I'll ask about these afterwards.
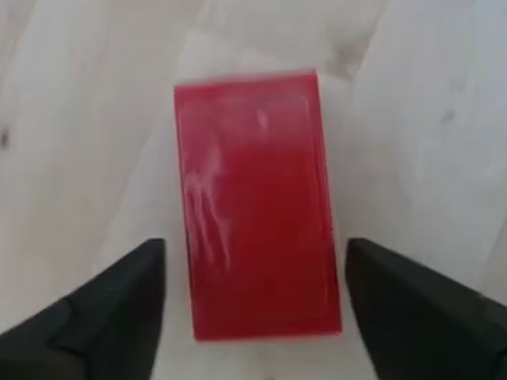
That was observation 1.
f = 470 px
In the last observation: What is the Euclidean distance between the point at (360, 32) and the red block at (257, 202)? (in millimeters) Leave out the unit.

56

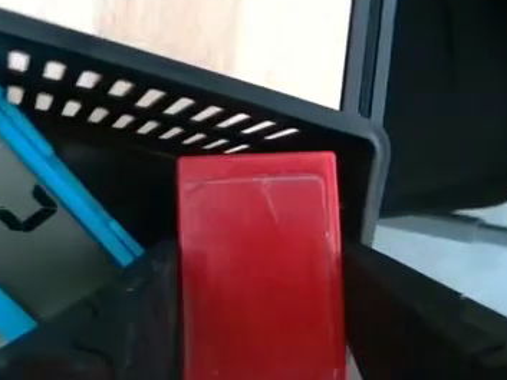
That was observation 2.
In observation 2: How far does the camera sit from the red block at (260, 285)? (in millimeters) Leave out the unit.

92

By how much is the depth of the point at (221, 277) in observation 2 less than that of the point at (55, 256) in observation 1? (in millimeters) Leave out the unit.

31

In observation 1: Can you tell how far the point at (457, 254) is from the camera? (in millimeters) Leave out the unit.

118

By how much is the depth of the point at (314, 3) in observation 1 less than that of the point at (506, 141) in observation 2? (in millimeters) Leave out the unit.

337

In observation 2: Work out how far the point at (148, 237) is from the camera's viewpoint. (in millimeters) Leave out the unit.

145

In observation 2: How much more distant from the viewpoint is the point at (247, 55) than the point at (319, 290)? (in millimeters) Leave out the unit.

61

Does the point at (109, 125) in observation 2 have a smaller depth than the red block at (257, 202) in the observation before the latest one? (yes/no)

No.

